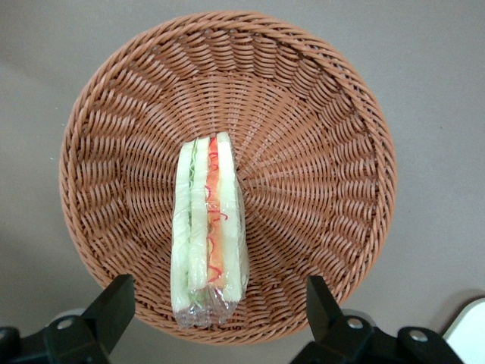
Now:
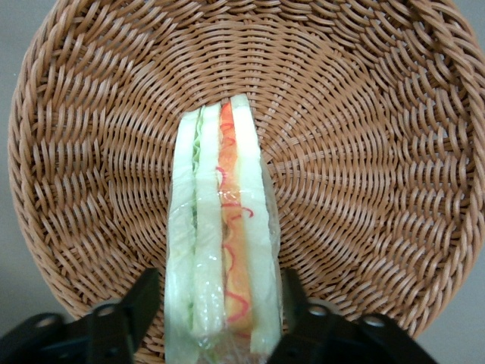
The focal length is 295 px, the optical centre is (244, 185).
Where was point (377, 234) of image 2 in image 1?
[323, 232]
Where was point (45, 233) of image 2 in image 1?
[83, 227]
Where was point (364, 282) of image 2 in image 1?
[312, 266]
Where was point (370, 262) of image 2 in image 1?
[318, 252]
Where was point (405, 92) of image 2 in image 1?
[340, 132]
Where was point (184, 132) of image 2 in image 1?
[183, 158]
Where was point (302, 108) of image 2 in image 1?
[268, 141]
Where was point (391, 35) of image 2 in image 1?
[328, 94]
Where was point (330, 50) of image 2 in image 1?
[290, 99]
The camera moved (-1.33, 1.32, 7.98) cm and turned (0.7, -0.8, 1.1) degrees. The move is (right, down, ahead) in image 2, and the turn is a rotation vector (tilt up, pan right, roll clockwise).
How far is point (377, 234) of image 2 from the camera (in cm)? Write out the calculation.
In image 1: (323, 232)
Lens distortion: small
Corrected for the turn = (323, 232) rotated by (-0.7, 0.8, -1.1) degrees = (329, 234)
Parallax in x = 329 - 377 = -48 px
Pixels from centre = 329 - 244 = 85 px
Depth = (focal length * move right - pixels from centre * move ahead) / parallax = (295 * (-1.33) - 85 * 7.98) / (-48) = (-392.35 - 678.3) / (-48) = -1070.65 / (-48) = 22.3 cm
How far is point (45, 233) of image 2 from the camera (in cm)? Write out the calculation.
In image 1: (83, 227)
Lens distortion: small
Corrected for the turn = (83, 227) rotated by (-0.7, 0.8, -1.1) degrees = (89, 233)
Parallax in x = 89 - 45 = 44 px
Pixels from centre = 89 - 244 = -155 px
Depth = (focal length * move right - pixels from centre * move ahead) / parallax = (295 * (-1.33) - (-155) * 7.98) / 44 = (-392.35 - (-1236.9)) / 44 = 844.55 / 44 = 19.2 cm
